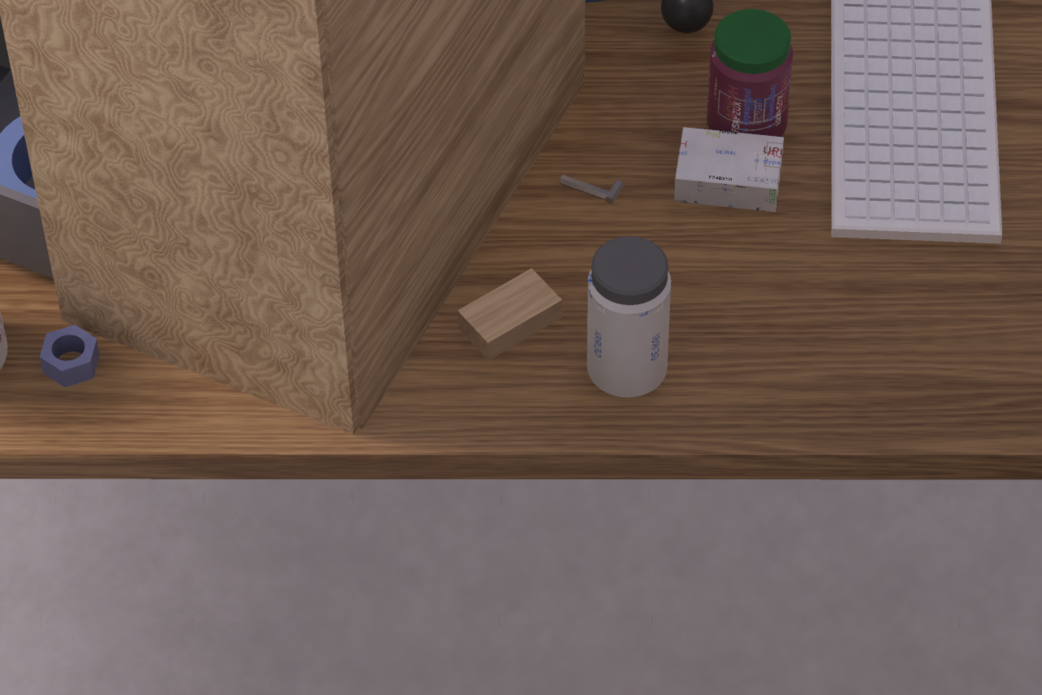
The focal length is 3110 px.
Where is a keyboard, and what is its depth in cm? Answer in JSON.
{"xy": [914, 121], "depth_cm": 245.6}
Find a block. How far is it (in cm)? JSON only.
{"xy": [510, 314], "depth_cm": 233.0}
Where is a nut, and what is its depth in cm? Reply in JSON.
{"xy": [67, 344], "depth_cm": 233.2}
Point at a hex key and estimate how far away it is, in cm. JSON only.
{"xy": [593, 189], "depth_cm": 242.5}
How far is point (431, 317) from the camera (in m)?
2.35
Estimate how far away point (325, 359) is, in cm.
223.0
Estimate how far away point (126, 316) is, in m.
2.31
